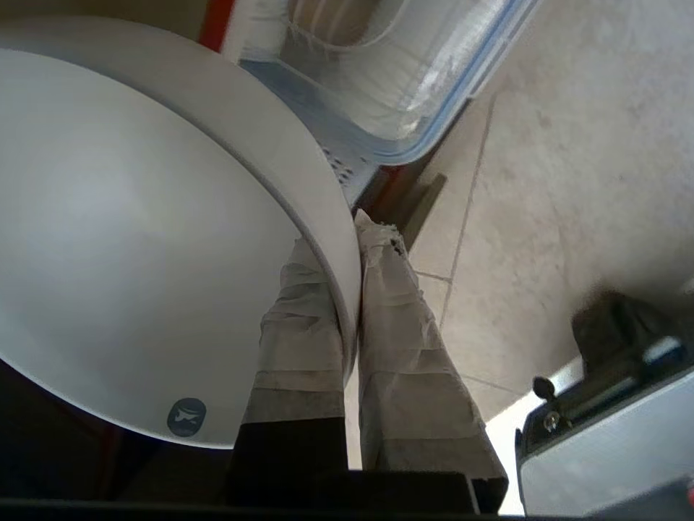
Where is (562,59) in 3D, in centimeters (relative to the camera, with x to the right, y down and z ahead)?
(24.5, -23.0, 55.3)

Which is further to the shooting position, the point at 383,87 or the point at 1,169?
the point at 383,87

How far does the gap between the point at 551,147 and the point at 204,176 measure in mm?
567

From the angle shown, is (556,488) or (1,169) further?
(556,488)

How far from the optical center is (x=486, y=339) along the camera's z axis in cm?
78.3

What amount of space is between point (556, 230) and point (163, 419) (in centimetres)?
61.7

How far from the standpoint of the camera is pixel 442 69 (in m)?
0.323

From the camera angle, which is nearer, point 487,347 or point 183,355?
point 183,355

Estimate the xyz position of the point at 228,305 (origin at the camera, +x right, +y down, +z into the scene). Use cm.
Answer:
(-4.0, 1.5, 15.6)

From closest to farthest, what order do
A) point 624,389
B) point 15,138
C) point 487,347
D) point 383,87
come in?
point 15,138 < point 383,87 < point 624,389 < point 487,347

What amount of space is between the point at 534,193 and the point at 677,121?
16.4cm

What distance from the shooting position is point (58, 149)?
0.122m

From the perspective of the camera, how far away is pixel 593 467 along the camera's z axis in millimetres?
506

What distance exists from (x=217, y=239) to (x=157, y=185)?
0.081ft

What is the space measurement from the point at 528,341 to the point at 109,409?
2.342ft

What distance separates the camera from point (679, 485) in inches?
18.97

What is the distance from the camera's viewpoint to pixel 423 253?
74.7 cm

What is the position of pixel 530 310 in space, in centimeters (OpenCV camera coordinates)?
(27.6, 7.5, 72.7)

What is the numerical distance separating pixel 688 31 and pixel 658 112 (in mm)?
81

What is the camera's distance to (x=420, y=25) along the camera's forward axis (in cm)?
31.7

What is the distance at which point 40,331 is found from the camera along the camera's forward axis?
0.138 meters

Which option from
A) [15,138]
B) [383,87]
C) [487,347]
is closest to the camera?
[15,138]

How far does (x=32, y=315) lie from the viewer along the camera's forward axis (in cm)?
13.6
